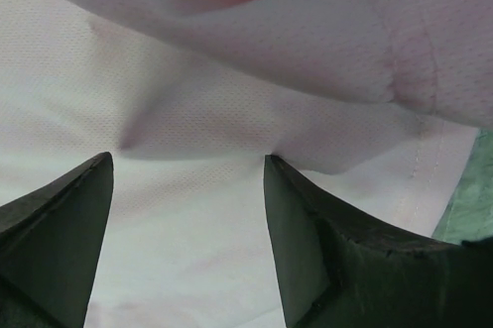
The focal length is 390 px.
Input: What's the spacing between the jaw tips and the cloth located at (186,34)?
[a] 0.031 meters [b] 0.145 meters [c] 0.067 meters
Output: [c] 0.067 meters
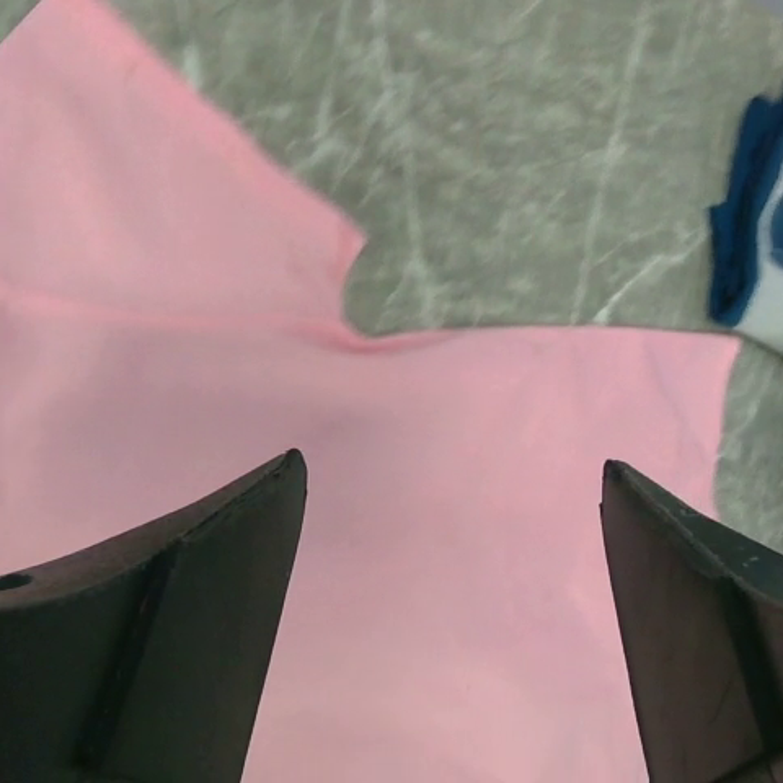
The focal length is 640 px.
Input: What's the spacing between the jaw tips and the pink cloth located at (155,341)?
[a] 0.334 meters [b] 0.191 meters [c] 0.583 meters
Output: [b] 0.191 meters
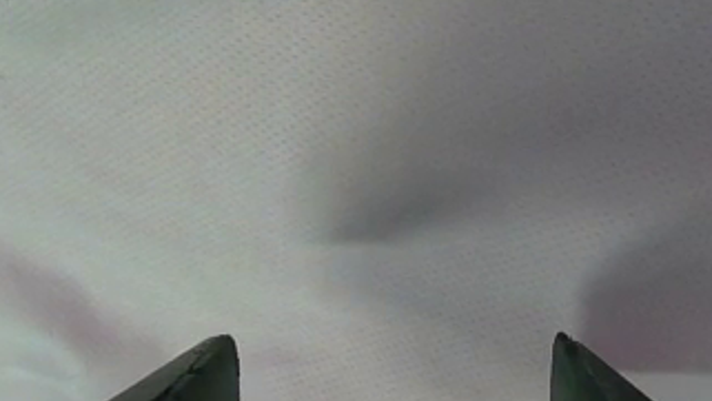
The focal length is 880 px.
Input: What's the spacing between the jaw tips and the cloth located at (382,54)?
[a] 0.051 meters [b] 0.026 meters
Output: [a] 0.051 meters
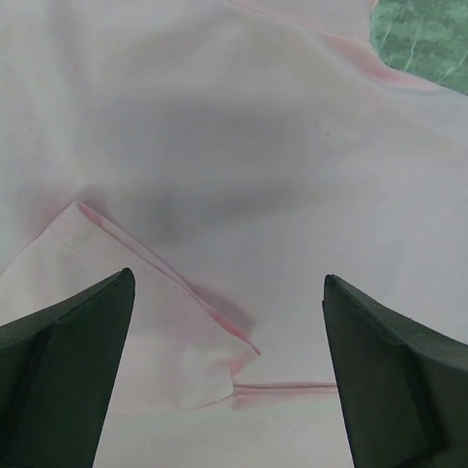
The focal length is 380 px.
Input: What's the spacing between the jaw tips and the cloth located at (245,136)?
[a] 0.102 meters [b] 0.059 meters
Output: [a] 0.102 meters
